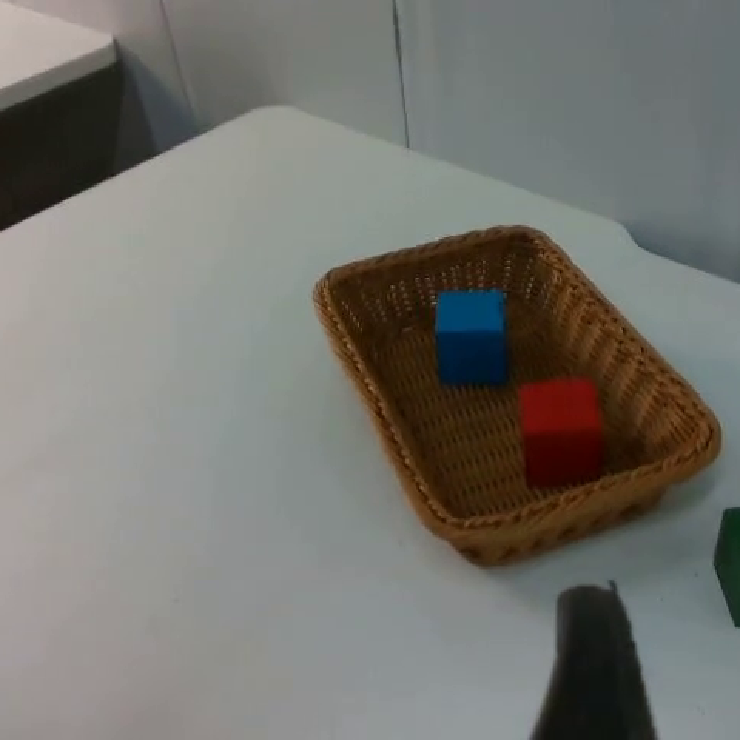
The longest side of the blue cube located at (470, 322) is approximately 6.8 centimeters.
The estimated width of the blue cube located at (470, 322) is 4.8 centimeters.
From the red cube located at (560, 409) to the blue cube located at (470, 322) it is 10.9 centimeters.
